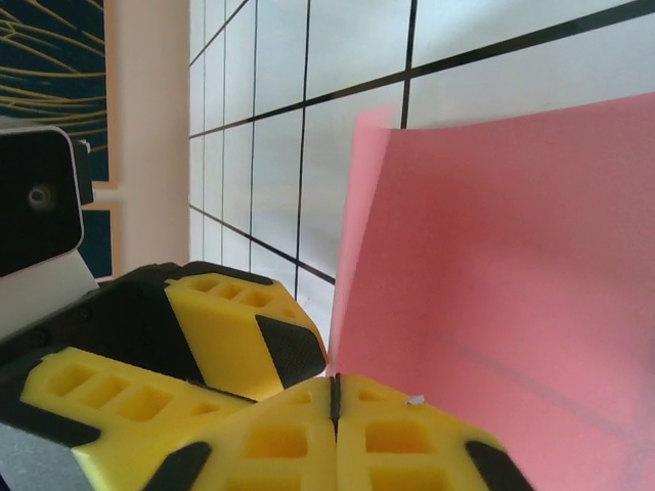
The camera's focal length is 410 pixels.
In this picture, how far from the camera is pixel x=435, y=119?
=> 15.1 cm, roughly.
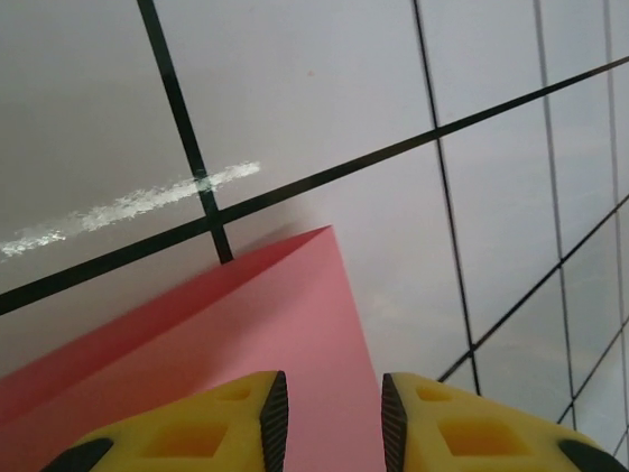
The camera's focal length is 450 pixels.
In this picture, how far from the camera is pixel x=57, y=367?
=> 9.1 cm, roughly.
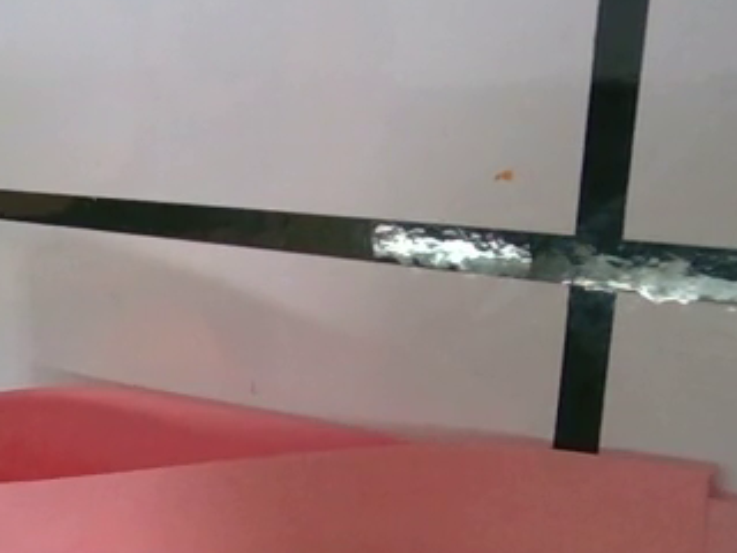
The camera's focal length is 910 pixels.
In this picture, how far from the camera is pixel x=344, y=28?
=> 8.8 cm, roughly.
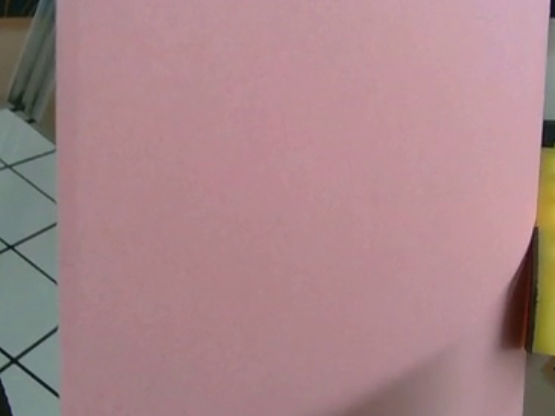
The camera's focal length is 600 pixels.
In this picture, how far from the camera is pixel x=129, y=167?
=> 6.6 cm, roughly.
